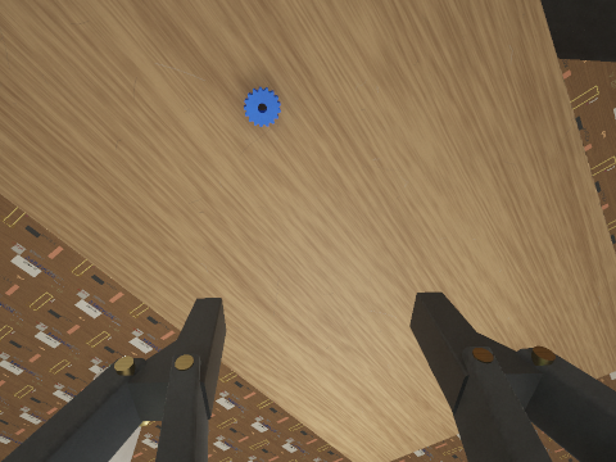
Left of the end effector or right of it, where's the gear?
a: right b: left
=> b
The spot at (213, 64), left or right of the fingertips, and how much?
a: left 68mm b: right 68mm
=> a
How far in the gripper's pointing direction does the gear lie beyond the fingertips?
a: 121mm b: 64mm c: 229mm
=> c
